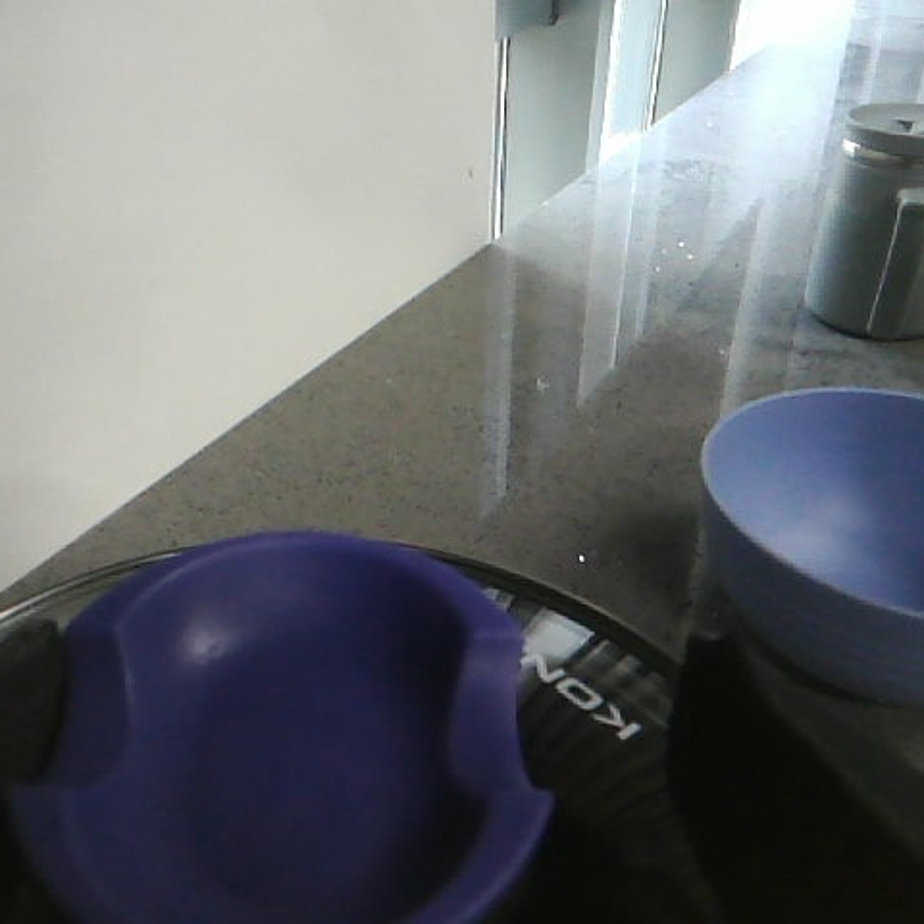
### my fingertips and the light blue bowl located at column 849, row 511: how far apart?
353 mm.

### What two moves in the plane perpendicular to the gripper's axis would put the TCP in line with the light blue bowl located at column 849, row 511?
203 mm to the right and 106 mm down.

